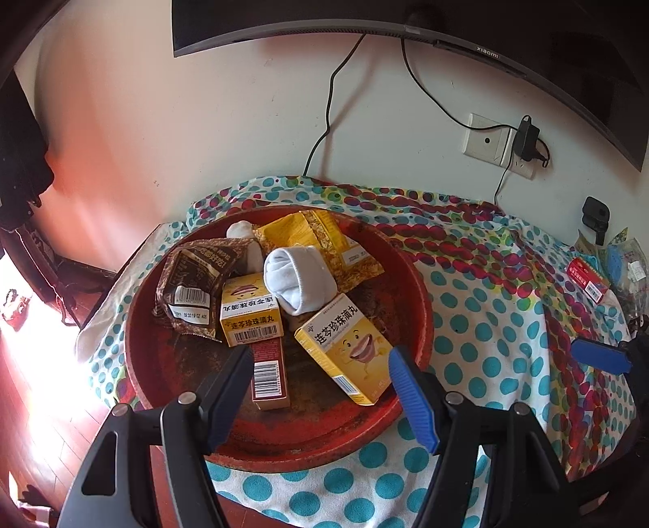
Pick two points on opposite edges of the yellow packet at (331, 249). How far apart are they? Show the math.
Actual size ≈ 13.2 cm
Opposite edges: (274, 221), (379, 274)
Size in pixels = sqrt((379 - 274)^2 + (274 - 221)^2) = 118 px
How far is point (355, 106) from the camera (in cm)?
36.1
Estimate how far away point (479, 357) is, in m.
0.231
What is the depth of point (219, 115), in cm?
40.4
